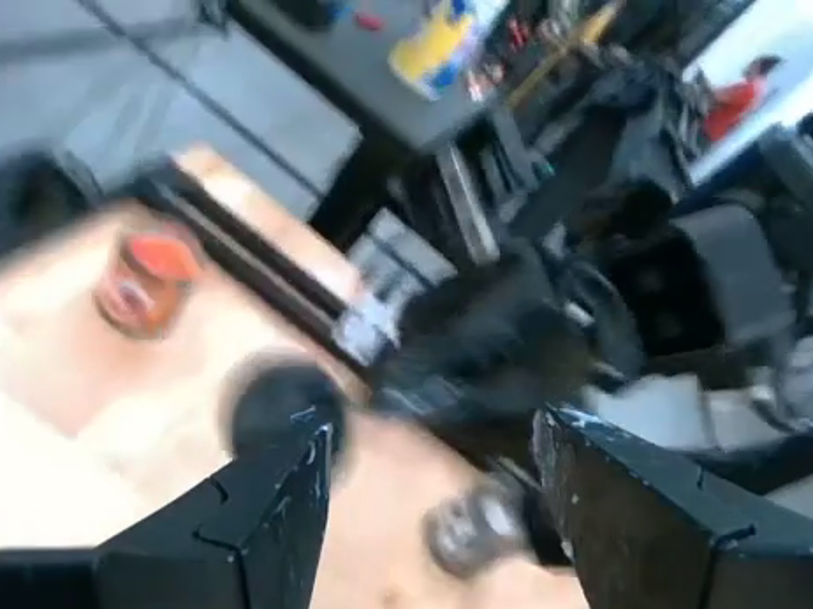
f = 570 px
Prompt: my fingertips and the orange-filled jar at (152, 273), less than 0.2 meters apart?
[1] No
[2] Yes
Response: 1

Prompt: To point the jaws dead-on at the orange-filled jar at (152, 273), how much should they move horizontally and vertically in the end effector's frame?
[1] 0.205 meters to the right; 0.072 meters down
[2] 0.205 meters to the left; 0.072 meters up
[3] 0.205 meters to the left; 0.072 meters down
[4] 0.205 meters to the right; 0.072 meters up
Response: 3

